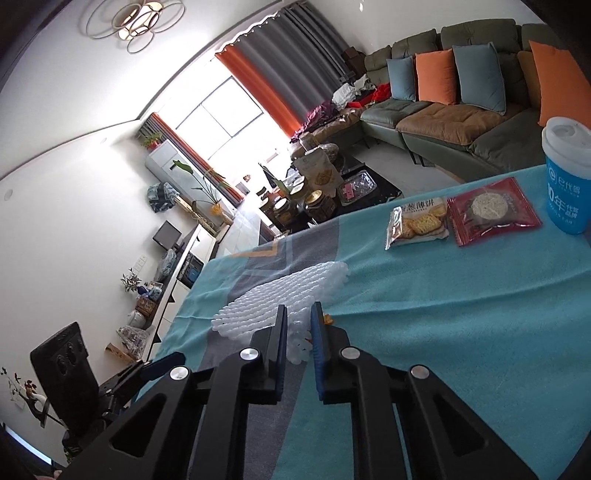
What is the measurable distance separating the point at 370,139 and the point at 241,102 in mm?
2385

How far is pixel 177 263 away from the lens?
7.088 ft

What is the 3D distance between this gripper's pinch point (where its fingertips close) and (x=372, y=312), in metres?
0.062

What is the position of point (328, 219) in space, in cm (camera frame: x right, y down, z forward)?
(12.5, -14.6, 89.7)

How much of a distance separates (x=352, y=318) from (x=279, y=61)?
11.798 ft

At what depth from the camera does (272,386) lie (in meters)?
0.066

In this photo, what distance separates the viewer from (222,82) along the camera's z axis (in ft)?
8.823

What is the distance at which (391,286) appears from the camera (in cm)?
16.4

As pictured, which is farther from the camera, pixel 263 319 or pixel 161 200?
pixel 161 200

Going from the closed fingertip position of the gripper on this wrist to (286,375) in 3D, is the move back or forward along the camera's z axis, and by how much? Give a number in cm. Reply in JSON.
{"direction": "forward", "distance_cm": 3.9}

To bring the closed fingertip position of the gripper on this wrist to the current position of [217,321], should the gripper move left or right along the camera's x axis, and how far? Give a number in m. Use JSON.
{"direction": "left", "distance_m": 0.073}

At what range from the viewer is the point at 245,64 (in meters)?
2.336

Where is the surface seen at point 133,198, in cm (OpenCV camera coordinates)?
(-214.1, -75.1, 233.3)

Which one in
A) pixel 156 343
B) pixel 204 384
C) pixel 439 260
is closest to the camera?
pixel 204 384

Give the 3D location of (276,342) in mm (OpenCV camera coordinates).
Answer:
(-9, 36, 89)

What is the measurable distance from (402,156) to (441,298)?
1.807 meters

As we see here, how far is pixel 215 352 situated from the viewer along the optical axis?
0.245 m

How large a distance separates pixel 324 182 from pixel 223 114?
3253 mm

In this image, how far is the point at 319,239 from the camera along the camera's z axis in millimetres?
262

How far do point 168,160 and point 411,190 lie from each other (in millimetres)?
3177

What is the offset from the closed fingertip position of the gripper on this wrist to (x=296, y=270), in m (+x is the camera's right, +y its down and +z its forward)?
(-0.002, -0.020, 0.122)

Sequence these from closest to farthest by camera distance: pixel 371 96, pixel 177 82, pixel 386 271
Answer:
1. pixel 386 271
2. pixel 371 96
3. pixel 177 82

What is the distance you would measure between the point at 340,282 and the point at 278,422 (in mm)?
120

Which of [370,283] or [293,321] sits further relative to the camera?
[370,283]

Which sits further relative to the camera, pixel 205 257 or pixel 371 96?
pixel 205 257

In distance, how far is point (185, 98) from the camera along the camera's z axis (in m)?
2.761

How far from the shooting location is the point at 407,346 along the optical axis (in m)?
0.126
